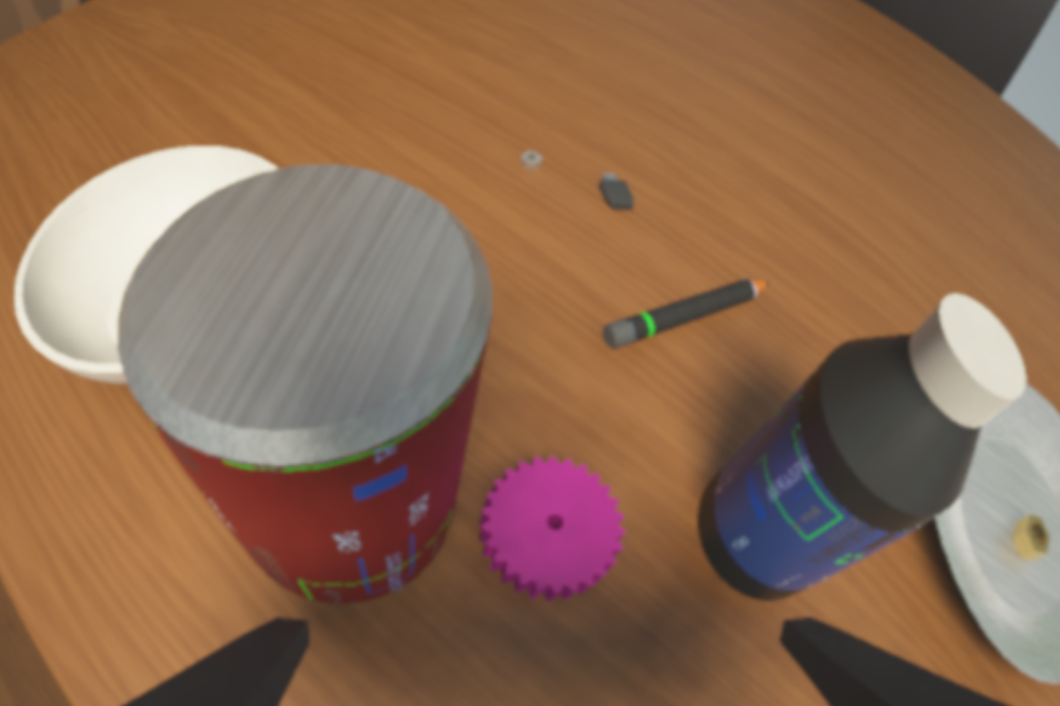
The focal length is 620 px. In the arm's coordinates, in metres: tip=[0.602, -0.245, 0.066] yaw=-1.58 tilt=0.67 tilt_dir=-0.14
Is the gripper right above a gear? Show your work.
Gear: at (540, 546)
Spot straight below the gripper: (512, 671)
Error right in the picture ~ 0.007 m
Error up in the picture ~ 0.038 m
Picture right, in the arm's axes = (cos(yaw), sin(yaw)) = (cos(-1.58), sin(-1.58)) = (-0.009, -1.000)
Picture up, in the arm's axes = (-sin(yaw), cos(yaw)) = (1.000, -0.009)
Move = error right * picture right + error up * picture up = 0.007 * (-0.009, -1.000) + 0.038 * (1.000, -0.009) = (0.038, -0.007) m
Goal = tip + move = (0.602, -0.245) + (0.038, -0.007) = (0.640, -0.252) m
Distance to move = sqrt(0.038**2 + (-0.007)**2) = 0.039 m
Lined up (within 0.02 m)? 0.039 >= 0.02, so no
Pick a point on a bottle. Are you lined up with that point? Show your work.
Bottle: at (860, 453)
Spot straight below the gripper: (512, 671)
Error right in the picture ~ 0.074 m
Error up in the picture ~ 0.038 m
Picture right, in the arm's axes = (cos(yaw), sin(yaw)) = (cos(-1.58), sin(-1.58)) = (-0.009, -1.000)
Picture up, in the arm's axes = (-sin(yaw), cos(yaw)) = (1.000, -0.009)
Move = error right * picture right + error up * picture up = 0.074 * (-0.009, -1.000) + 0.038 * (1.000, -0.009) = (0.037, -0.074) m
Goal = tip + move = (0.602, -0.245) + (0.037, -0.074) = (0.639, -0.319) m
Distance to move = sqrt(0.037**2 + (-0.074)**2) = 0.083 m
Lined up (within 0.02 m)? 0.083 >= 0.02, so no
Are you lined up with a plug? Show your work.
Plug: at (615, 192)
Spot straight below the gripper: (512, 671)
Error right in the picture ~ 0.052 m
Error up in the picture ~ 0.221 m
Picture right, in the arm's axes = (cos(yaw), sin(yaw)) = (cos(-1.58), sin(-1.58)) = (-0.009, -1.000)
Picture up, in the arm's axes = (-sin(yaw), cos(yaw)) = (1.000, -0.009)
Move = error right * picture right + error up * picture up = 0.052 * (-0.009, -1.000) + 0.221 * (1.000, -0.009) = (0.221, -0.054) m
Goal = tip + move = (0.602, -0.245) + (0.221, -0.054) = (0.823, -0.299) m
Distance to move = sqrt(0.221**2 + (-0.054)**2) = 0.228 m
Lined up (within 0.02 m)? 0.228 >= 0.02, so no
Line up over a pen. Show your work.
Pen: at (680, 312)
Spot straight below the gripper: (512, 671)
Error right in the picture ~ 0.070 m
Error up in the picture ~ 0.142 m
Picture right, in the arm's axes = (cos(yaw), sin(yaw)) = (cos(-1.58), sin(-1.58)) = (-0.009, -1.000)
Picture up, in the arm's axes = (-sin(yaw), cos(yaw)) = (1.000, -0.009)
Move = error right * picture right + error up * picture up = 0.070 * (-0.009, -1.000) + 0.142 * (1.000, -0.009) = (0.141, -0.071) m
Goal = tip + move = (0.602, -0.245) + (0.141, -0.071) = (0.743, -0.316) m
Distance to move = sqrt(0.141**2 + (-0.071)**2) = 0.158 m
Lined up to begin with (within 0.02 m)? 0.158 >= 0.02, so no
